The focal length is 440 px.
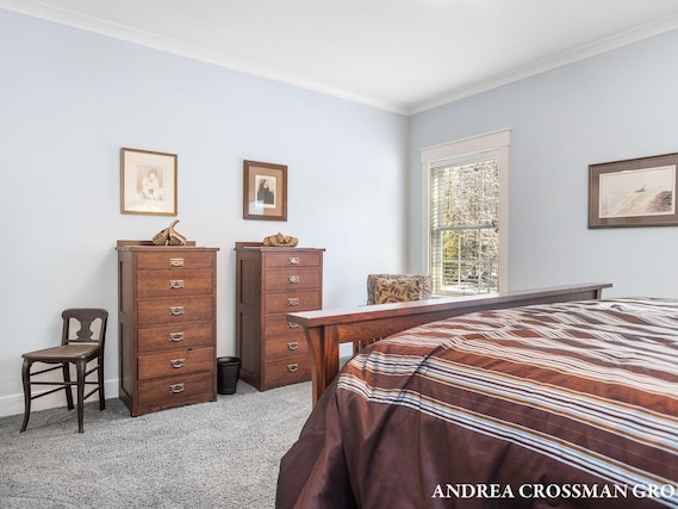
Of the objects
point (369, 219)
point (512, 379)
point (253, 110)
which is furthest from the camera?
point (369, 219)

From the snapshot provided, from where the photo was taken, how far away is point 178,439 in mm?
2483

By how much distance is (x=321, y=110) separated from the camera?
4.30 m

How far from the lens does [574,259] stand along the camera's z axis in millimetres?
3606

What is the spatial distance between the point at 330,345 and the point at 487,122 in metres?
3.49

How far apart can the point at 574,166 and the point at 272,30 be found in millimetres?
2590

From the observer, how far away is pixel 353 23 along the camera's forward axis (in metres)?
3.11

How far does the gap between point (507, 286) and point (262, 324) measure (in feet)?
7.38

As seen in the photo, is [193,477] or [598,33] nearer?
[193,477]

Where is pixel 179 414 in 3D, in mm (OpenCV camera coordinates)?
(-1038, 1038, 2868)

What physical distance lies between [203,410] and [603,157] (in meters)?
3.47

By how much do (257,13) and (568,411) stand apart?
302 centimetres

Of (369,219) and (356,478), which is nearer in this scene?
(356,478)

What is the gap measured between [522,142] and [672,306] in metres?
2.37

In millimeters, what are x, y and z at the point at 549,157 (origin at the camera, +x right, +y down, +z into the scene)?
(1779, -814, 3764)

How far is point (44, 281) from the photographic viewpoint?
9.69 feet

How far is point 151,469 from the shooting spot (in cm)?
214

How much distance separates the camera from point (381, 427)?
1.13 metres

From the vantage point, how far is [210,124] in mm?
3616

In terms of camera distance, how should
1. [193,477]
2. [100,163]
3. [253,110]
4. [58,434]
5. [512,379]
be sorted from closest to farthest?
[512,379] < [193,477] < [58,434] < [100,163] < [253,110]

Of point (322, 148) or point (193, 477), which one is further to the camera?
point (322, 148)

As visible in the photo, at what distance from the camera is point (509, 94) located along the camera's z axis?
13.2 feet

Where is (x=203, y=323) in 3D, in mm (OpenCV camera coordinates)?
(-947, 481, 3076)
